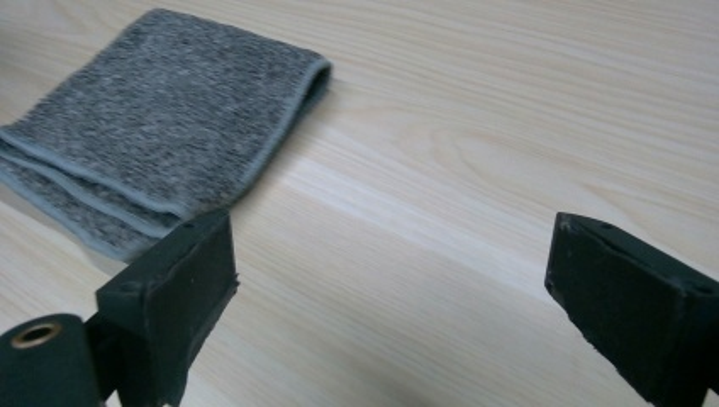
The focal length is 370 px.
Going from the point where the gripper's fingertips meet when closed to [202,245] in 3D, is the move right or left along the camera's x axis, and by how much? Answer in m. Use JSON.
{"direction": "left", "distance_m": 0.040}

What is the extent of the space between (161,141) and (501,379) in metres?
0.19

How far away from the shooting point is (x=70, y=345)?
0.05m

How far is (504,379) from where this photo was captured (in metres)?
0.14

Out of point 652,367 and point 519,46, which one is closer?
point 652,367

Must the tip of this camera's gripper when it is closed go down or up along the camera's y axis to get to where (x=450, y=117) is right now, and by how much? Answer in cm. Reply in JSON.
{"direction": "up", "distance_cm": 5.6}

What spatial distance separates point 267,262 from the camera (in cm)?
17.1

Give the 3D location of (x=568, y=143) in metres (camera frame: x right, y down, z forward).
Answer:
(0.115, -0.033, 0.201)

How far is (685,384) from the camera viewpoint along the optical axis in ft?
0.20

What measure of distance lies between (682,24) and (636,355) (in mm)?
296

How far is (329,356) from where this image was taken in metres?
0.15

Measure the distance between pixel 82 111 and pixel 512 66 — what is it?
259mm

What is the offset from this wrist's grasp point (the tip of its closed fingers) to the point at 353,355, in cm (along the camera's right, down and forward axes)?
(-1.1, 5.4, 3.5)

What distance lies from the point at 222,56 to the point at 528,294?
205 millimetres

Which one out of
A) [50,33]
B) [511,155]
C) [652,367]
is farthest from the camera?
[50,33]

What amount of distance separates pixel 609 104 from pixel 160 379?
0.832 ft

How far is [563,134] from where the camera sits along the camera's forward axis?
0.671ft

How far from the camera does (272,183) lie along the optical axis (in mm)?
194

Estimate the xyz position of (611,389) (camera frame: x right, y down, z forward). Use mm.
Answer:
(97, 71, 140)

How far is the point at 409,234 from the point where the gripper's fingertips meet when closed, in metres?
0.07

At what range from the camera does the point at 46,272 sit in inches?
6.79

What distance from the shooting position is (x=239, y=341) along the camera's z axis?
0.15 metres

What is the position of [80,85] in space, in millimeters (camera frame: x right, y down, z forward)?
(-164, -69, 216)

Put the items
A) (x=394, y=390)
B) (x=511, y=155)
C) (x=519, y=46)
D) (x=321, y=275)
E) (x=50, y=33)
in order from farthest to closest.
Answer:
1. (x=50, y=33)
2. (x=519, y=46)
3. (x=511, y=155)
4. (x=321, y=275)
5. (x=394, y=390)

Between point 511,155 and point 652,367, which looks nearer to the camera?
point 652,367

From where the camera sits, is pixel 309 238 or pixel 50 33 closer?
pixel 309 238

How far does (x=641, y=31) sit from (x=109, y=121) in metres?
0.34
